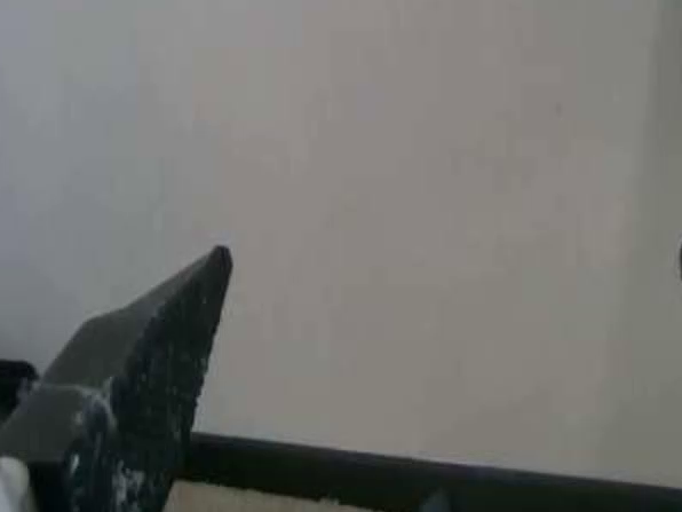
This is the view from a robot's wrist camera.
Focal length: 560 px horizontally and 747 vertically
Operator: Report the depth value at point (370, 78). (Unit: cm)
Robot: 46.1 cm
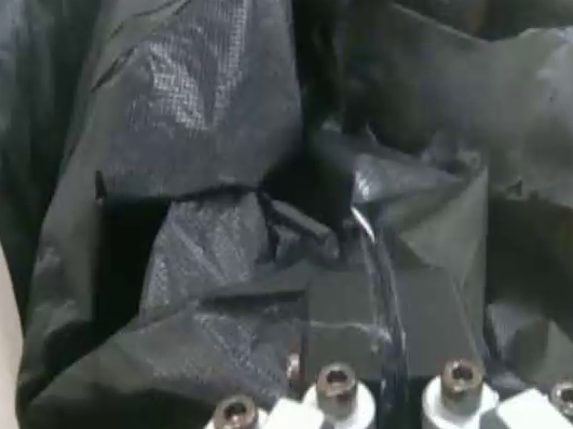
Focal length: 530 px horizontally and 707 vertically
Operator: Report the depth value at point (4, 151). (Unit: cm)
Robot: 20.3 cm
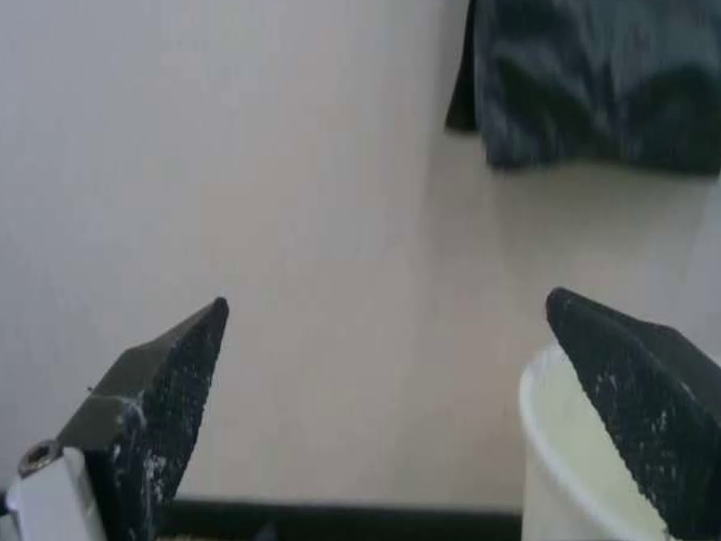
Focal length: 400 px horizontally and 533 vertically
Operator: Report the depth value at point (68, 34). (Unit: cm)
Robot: 38.8 cm
